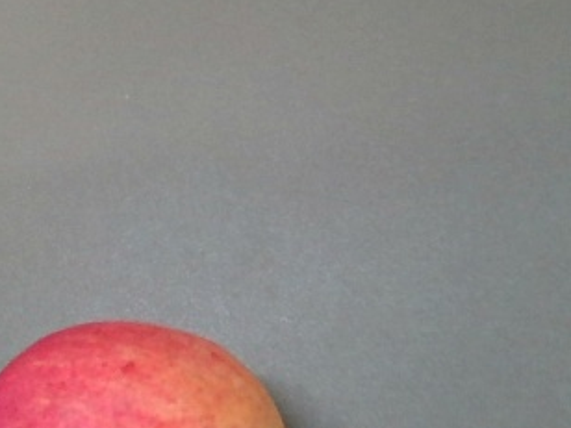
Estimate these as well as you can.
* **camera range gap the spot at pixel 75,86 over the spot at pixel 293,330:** 3.3 centimeters
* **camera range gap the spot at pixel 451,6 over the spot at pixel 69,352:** 8.5 centimeters
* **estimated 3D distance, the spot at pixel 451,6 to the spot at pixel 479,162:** 5.6 centimeters
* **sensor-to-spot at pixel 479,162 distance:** 22.8 centimeters
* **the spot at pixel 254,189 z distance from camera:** 23.1 centimeters
